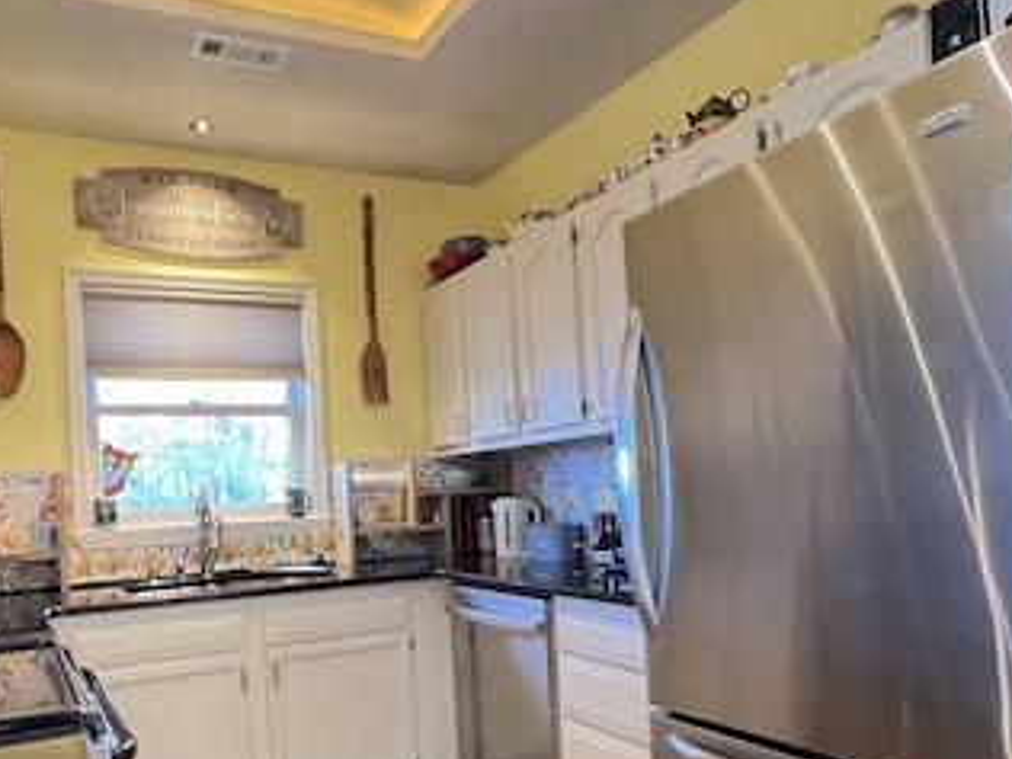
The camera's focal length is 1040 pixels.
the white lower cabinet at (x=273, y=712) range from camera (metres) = 3.3
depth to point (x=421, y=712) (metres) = 3.6
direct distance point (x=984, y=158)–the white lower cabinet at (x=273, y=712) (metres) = 2.5
